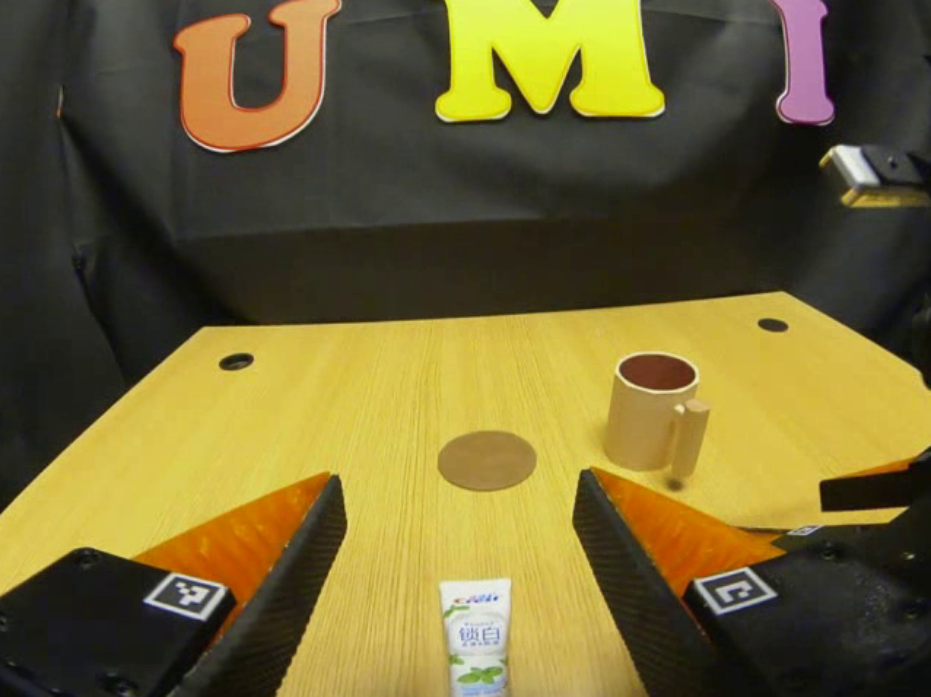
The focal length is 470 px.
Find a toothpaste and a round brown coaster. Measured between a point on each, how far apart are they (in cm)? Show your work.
Toothpaste: at (477, 600), depth ~ 24.1 cm
Round brown coaster: at (485, 461), depth ~ 38.7 cm
Gap across the image ~ 5.7 cm
Depth gap = 38.7 - 24.1 = 14.6 cm
Total distance = sqrt(gap across the image**2 + depth gap**2) = sqrt(5.7**2 + 14.6**2) = 15.7 cm
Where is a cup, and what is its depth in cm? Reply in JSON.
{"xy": [660, 417], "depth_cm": 33.2}
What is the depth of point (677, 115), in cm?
60.7
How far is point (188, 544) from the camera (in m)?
0.085
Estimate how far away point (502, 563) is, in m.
0.276
